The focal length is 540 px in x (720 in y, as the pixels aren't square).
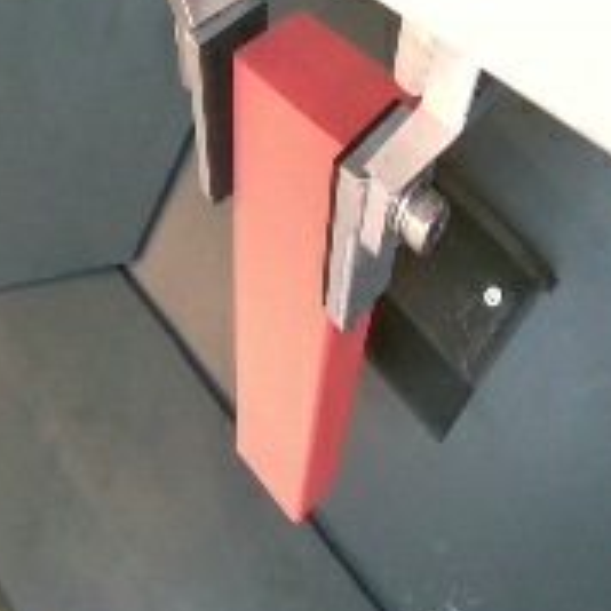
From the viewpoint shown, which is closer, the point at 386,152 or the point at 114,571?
the point at 386,152

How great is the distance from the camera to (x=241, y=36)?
13.1 cm

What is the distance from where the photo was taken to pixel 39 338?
1.505ft

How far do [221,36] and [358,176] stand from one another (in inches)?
1.88

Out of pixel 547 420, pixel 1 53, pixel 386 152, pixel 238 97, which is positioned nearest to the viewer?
pixel 386 152

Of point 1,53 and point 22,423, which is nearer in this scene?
point 1,53

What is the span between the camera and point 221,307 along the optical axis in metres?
0.46

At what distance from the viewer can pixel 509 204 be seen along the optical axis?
0.37 m

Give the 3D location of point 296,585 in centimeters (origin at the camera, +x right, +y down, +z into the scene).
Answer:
(-0.7, 16.4, 41.3)

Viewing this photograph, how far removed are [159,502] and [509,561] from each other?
0.27 metres

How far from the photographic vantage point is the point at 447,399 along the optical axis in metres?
0.37

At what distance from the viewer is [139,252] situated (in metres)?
0.49

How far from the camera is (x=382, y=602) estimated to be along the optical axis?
0.42 meters

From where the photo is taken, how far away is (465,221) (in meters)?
0.37

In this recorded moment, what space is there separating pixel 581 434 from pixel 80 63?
416 mm

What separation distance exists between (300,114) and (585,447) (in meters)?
0.32

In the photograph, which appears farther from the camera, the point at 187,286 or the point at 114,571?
the point at 187,286

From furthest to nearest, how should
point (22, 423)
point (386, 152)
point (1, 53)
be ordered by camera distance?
1. point (22, 423)
2. point (1, 53)
3. point (386, 152)

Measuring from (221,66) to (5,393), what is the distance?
1.308ft

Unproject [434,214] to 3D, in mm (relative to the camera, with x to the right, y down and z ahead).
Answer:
(24, -13, 102)

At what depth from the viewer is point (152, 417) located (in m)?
0.45

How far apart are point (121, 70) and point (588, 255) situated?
35.3cm

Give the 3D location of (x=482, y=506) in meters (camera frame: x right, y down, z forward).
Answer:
(0.126, 0.108, 0.389)
